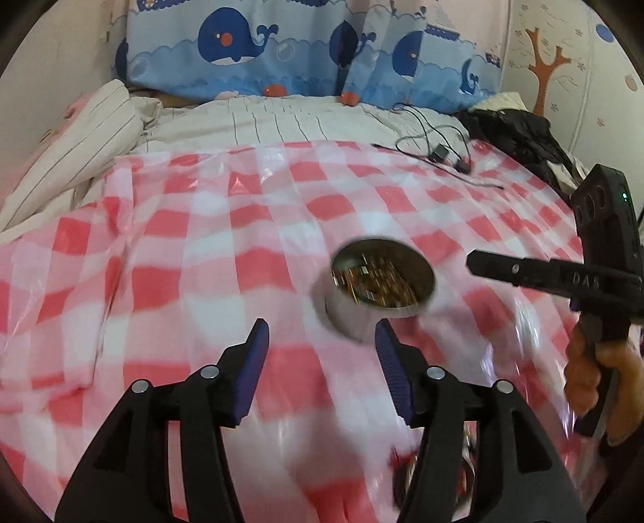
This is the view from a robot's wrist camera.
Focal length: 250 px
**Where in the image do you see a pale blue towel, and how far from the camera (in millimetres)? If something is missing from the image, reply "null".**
null

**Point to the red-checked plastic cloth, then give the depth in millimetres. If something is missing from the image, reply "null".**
[242, 274], 219 millimeters

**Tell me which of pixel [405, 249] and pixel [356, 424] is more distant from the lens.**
pixel [405, 249]

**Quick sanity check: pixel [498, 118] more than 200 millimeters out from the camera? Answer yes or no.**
yes

